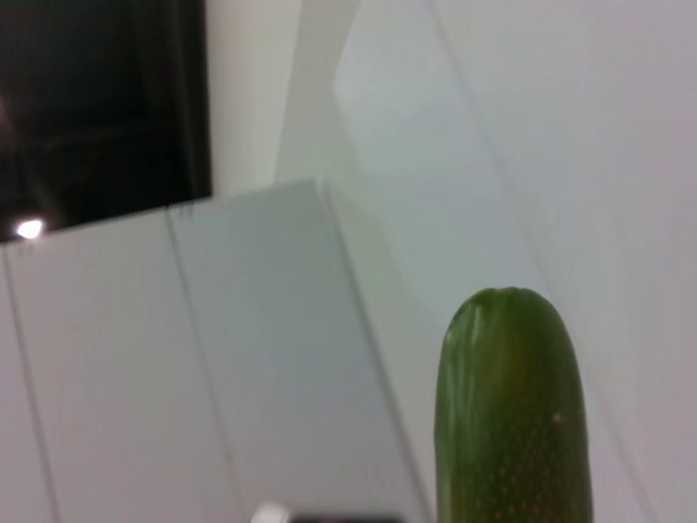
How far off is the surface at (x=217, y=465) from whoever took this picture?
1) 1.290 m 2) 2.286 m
1) 1.290 m
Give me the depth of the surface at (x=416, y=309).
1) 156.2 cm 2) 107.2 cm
2) 107.2 cm
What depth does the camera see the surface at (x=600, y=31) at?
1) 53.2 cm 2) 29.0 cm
1) 53.2 cm
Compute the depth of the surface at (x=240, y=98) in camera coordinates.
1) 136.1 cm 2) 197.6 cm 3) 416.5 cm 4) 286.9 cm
2) 197.6 cm
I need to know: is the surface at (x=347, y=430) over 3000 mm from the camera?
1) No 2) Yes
1) No
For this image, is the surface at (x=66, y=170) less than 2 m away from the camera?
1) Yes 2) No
2) No
